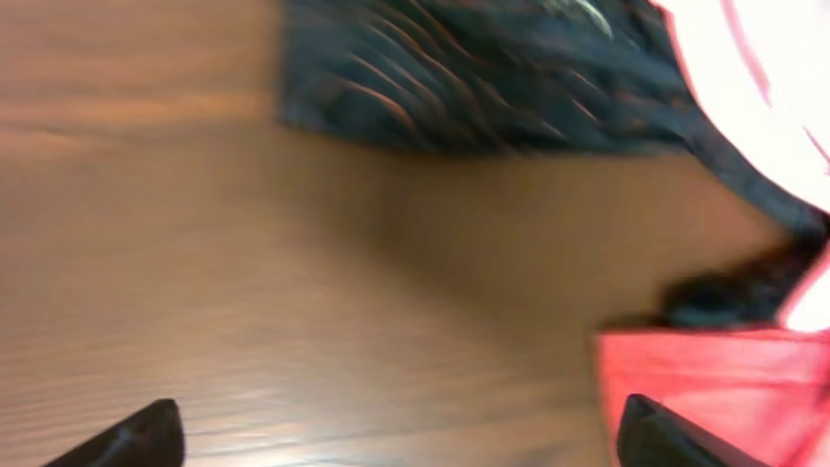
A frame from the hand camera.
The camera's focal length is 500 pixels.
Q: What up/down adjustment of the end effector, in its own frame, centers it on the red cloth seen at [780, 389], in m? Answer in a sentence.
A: The up/down offset of the red cloth seen at [780, 389] from the tool axis, in the end effector's frame, is 0.084 m down.
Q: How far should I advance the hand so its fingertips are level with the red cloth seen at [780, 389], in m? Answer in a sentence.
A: The gripper's remaining advance to be level with the red cloth seen at [780, 389] is 0.117 m.
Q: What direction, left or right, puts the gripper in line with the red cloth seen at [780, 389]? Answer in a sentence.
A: The lateral correction needed for the red cloth seen at [780, 389] is to the right.
